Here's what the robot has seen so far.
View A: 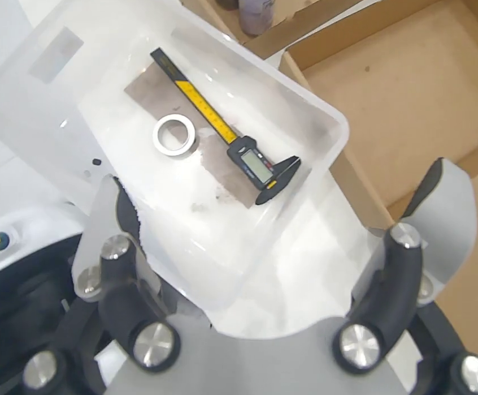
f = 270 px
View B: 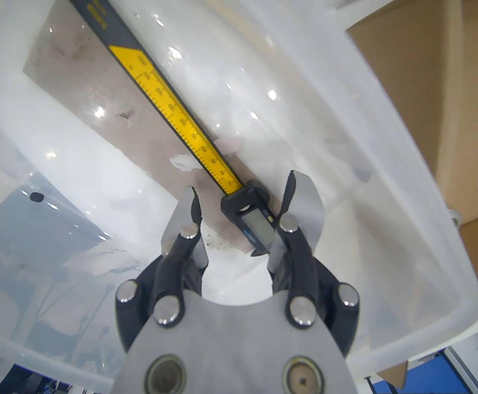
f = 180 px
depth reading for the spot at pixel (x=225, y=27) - 4 inches
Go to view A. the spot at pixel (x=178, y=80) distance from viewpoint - 13 inches
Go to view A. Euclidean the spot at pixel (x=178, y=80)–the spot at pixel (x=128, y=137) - 4 inches
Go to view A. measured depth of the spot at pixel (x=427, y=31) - 13 inches
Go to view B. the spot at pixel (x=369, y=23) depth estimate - 3 inches
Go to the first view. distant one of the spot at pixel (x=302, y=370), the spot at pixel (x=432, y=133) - the spot at pixel (x=432, y=133)
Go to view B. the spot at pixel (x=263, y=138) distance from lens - 5 inches
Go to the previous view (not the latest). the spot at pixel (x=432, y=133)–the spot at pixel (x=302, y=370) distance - 14 inches
